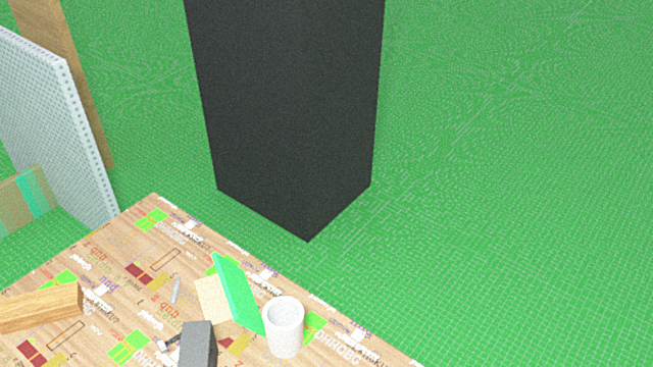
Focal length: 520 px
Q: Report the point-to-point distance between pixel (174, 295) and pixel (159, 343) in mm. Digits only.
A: 86
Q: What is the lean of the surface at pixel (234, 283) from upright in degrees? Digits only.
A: 31
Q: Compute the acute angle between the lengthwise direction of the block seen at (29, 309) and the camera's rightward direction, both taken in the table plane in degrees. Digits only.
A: 19
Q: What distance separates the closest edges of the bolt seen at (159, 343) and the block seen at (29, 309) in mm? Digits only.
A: 130
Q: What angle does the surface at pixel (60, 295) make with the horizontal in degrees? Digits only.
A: 0
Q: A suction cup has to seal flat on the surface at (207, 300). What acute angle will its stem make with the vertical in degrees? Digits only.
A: 0
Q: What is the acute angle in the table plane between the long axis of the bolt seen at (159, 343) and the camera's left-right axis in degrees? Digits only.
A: 38
